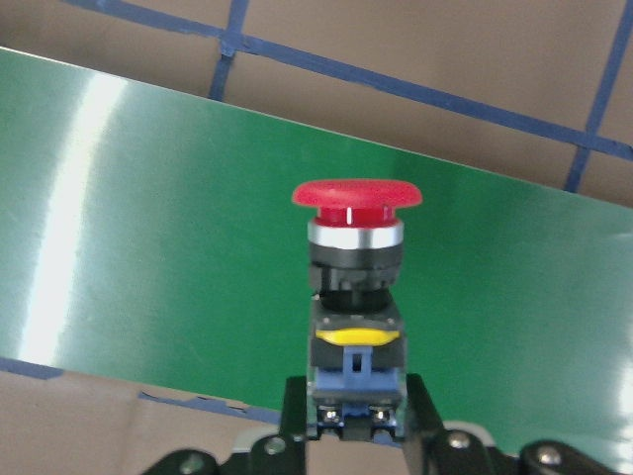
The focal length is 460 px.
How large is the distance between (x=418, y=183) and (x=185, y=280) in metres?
0.129

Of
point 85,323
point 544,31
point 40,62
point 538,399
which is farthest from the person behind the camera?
point 544,31

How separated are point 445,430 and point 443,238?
0.447 feet

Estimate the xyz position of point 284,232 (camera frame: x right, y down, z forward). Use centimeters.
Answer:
(-1.7, -0.3, 23.4)

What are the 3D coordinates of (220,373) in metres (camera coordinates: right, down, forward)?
(-0.052, 0.072, 0.243)

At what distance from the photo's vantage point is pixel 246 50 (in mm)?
283

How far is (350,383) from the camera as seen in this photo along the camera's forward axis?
0.134 meters

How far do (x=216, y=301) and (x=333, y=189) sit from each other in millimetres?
128

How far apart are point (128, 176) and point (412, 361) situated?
0.176 meters

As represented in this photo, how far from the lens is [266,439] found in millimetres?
113

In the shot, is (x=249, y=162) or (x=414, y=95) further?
(x=414, y=95)

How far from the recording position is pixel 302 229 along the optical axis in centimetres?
23.5

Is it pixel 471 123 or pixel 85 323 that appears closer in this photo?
pixel 85 323

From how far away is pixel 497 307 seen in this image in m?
0.249

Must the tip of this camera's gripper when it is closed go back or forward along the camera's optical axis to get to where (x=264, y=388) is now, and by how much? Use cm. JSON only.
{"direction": "forward", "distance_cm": 8.5}

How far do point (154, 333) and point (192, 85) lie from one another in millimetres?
151

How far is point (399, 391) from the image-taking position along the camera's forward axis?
0.134 meters

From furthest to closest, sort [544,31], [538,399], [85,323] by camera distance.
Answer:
[544,31] > [538,399] > [85,323]

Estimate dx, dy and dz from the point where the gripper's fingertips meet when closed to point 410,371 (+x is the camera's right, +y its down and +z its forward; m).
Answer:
(0.039, 0.015, 0.091)

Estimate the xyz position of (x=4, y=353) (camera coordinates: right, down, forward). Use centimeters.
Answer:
(-15.9, 5.9, 23.1)

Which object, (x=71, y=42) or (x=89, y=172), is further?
(x=71, y=42)

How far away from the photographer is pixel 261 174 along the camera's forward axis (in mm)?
228

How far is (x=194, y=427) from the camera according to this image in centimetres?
32.2

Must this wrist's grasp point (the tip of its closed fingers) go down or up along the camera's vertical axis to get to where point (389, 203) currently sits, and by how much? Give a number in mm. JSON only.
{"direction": "up", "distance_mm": 67}

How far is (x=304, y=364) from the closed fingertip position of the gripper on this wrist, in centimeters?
8.8

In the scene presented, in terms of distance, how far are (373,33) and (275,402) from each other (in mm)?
227

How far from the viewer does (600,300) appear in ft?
0.829
